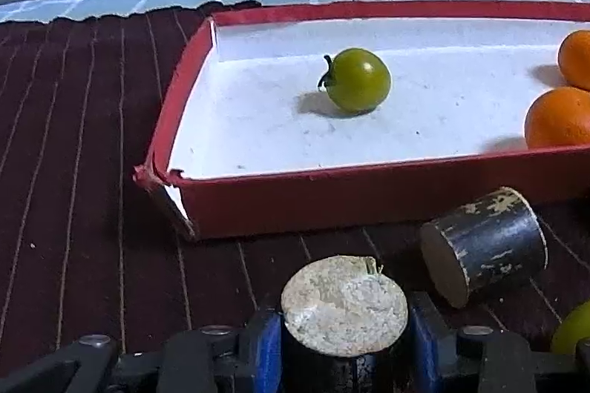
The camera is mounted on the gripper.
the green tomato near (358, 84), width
about 3.4 centimetres
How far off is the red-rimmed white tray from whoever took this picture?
about 27.2 centimetres
